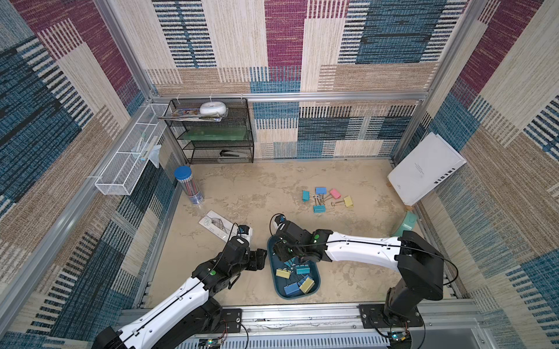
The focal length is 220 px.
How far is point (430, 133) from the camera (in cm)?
89.1
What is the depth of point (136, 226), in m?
0.860
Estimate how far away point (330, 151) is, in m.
1.240
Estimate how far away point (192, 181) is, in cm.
94.6
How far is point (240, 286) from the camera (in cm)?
82.3
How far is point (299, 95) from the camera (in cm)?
97.8
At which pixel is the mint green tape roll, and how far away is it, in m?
(410, 218), 0.849 m
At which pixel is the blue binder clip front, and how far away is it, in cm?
(291, 289), 80.3 cm
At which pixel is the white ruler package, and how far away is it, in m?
(221, 226), 0.975 m
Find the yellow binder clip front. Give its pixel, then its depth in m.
(306, 286), 0.789 m
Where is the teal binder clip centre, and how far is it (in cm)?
(316, 209), 101.9 cm
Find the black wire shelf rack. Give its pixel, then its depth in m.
(212, 130), 1.086 m
